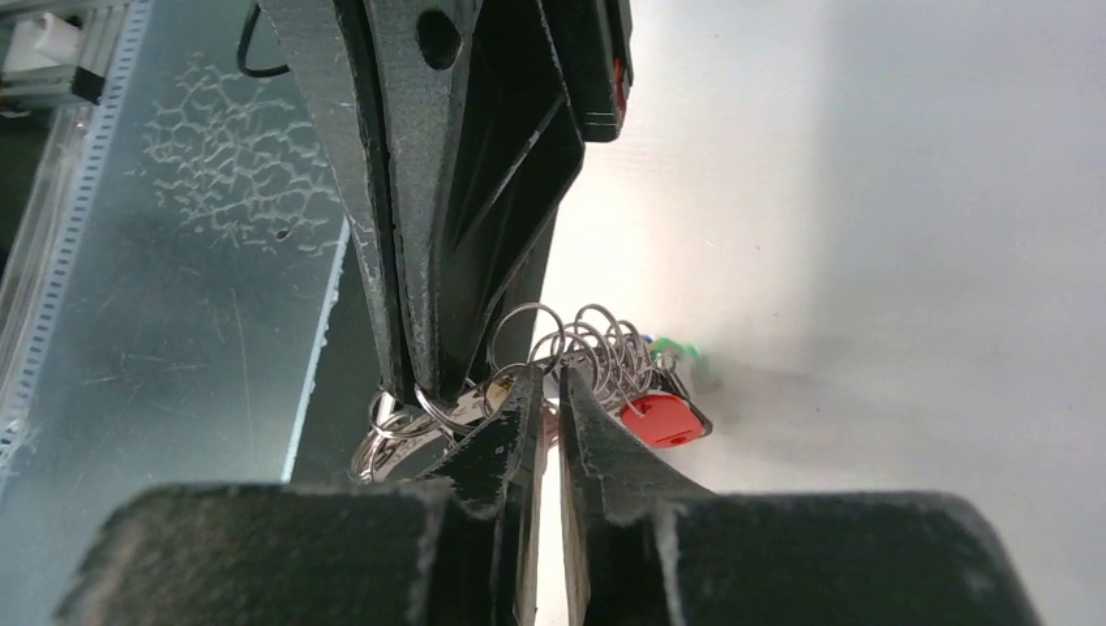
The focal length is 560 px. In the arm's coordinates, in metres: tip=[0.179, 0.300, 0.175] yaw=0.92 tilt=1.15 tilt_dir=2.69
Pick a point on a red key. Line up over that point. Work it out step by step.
Red key: at (665, 427)
Where the gripper would land: (678, 406)
Offset right in the image ~ 0.011 m (measured in the arm's xy plane; from this camera angle, the point appears left of the landing spot)
Offset up in the image ~ -0.012 m
Image right, in the arm's axes = (cos(yaw), sin(yaw)) = (cos(0.92), sin(0.92)) = (0.606, 0.796)
Image up, in the arm's axes = (-sin(yaw), cos(yaw)) = (-0.796, 0.606)
Move = offset right * image right + offset up * image up = 0.011 * (0.606, 0.796) + (-0.012) * (-0.796, 0.606) = (0.016, 0.001) m
Goal = tip + move = (0.179, 0.300) + (0.016, 0.001) = (0.195, 0.301) m
Length of the move = sqrt(0.016**2 + 0.001**2) = 0.016 m
Lined up before the move (within 0.02 m)? 0.016 < 0.02, so yes
